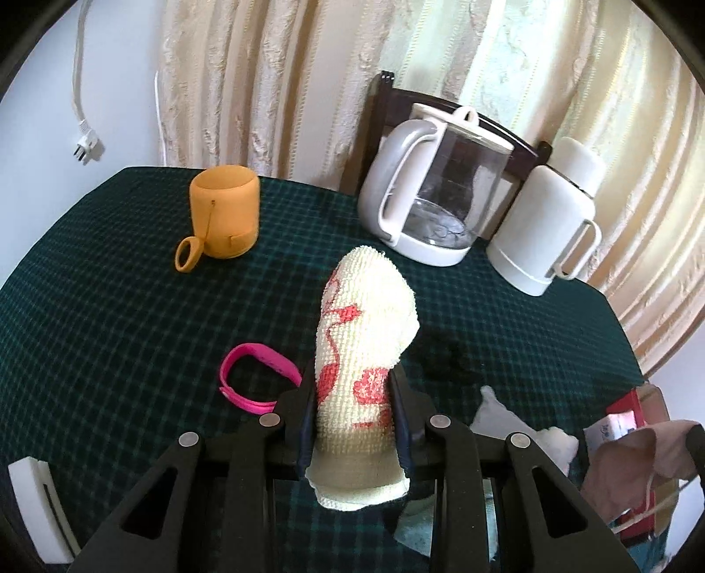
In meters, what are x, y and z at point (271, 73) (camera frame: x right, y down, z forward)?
(-0.140, -0.387, 0.330)

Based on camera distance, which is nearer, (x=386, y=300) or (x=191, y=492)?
(x=191, y=492)

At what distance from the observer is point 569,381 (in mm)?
255

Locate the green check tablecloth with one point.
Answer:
[110,318]

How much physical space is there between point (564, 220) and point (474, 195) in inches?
5.49

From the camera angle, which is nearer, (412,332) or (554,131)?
(412,332)

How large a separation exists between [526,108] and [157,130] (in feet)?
2.63

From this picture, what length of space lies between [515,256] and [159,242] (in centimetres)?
47.1

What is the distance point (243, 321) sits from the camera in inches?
8.54

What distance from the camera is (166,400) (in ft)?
0.50

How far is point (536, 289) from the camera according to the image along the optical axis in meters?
0.35

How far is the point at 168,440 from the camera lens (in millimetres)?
135

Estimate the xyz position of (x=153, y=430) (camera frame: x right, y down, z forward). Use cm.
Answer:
(-13.9, 9.1, 13.5)

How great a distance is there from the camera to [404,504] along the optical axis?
14.6 cm

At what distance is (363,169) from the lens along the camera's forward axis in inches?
20.41

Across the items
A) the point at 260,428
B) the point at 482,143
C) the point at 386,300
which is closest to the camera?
the point at 260,428

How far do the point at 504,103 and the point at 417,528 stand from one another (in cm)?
66.3

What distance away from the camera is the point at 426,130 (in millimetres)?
217
